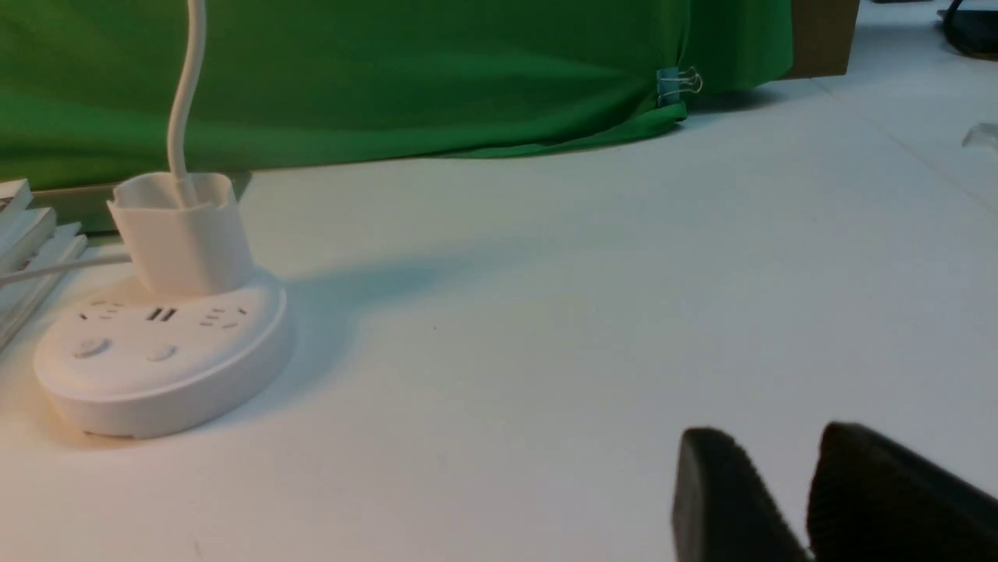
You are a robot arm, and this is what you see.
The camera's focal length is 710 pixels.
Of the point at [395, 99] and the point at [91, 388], the point at [395, 99] is higher.
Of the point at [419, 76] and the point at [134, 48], the point at [134, 48] is higher.
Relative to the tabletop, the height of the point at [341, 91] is 6cm.
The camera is 25cm above the tabletop.
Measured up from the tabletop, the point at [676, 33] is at 8cm.
